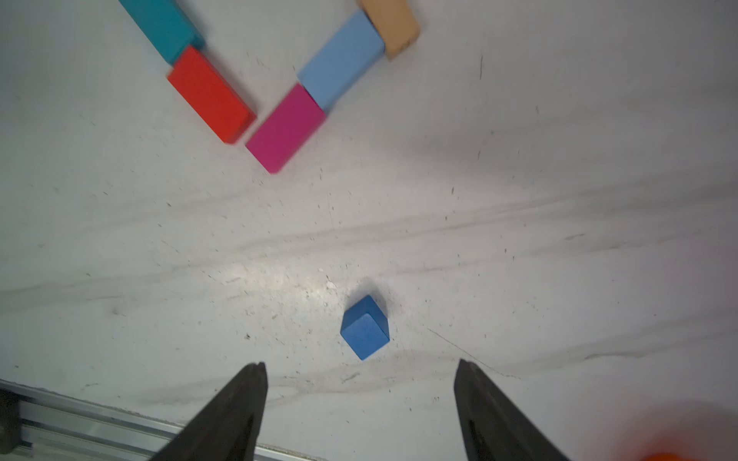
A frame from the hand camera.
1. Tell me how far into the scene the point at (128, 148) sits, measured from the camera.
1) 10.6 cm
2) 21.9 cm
2)
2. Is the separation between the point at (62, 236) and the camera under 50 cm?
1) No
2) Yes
2)
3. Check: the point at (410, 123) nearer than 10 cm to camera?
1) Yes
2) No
2)
